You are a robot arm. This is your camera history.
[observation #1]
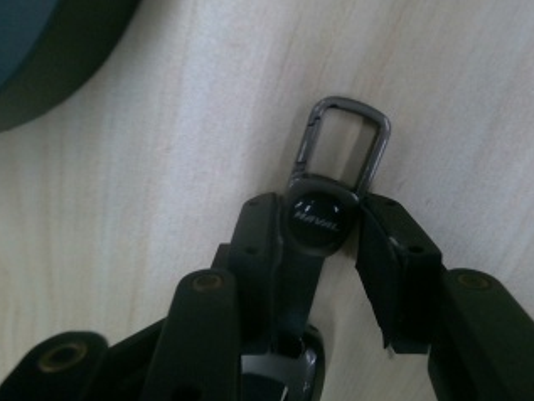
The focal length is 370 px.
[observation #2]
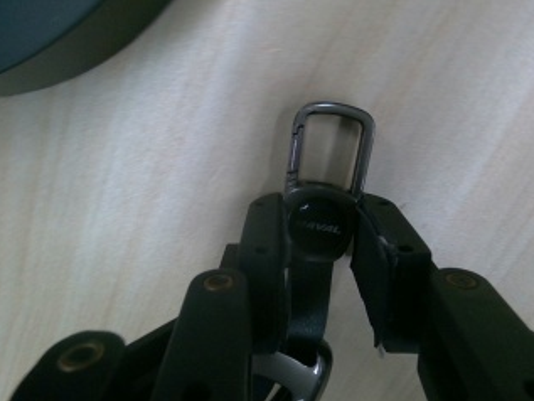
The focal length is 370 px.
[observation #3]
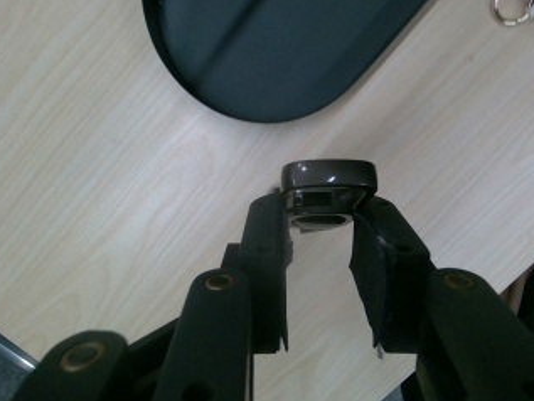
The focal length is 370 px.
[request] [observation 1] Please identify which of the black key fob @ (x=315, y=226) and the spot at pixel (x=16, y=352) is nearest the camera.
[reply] The black key fob @ (x=315, y=226)
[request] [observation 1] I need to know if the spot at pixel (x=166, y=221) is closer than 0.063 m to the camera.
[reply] No
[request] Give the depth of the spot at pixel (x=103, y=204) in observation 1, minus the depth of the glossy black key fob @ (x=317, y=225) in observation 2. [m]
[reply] 0.023 m
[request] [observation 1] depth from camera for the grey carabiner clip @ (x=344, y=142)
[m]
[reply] ~0.100 m
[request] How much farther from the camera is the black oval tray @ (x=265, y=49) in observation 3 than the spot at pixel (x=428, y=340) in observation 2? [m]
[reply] 0.185 m
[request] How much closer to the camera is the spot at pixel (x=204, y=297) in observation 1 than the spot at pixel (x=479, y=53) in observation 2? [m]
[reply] 0.031 m
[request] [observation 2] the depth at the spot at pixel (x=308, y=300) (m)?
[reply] ~0.092 m
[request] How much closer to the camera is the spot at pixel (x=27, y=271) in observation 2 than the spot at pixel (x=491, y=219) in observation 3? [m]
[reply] 0.159 m
